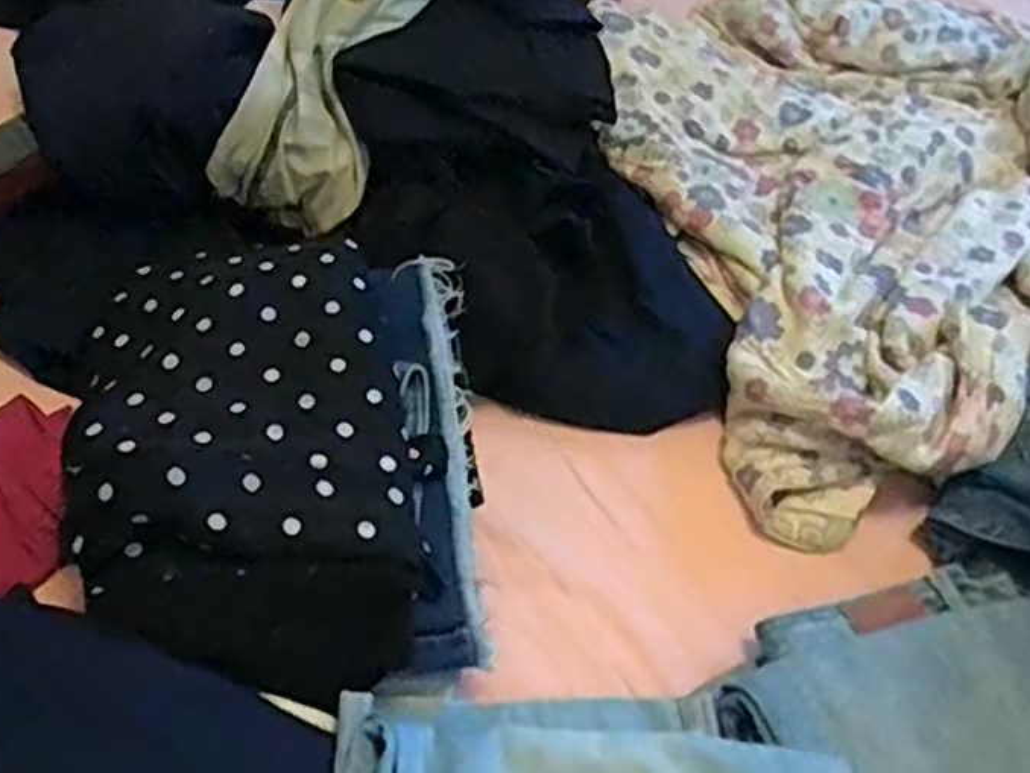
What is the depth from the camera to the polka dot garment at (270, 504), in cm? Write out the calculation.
Edge pixels: (312, 241), (315, 707)
Actual size parallel to the image plane ≈ 27.8 cm
Size in the image = √((315 − 312)² + (707 − 241)²) = 466 px
Focal length ≈ 940 px
Distance = focal length × actual size ÷ size in the image = 940 × 27.8 ÷ 466 = 56.1 cm
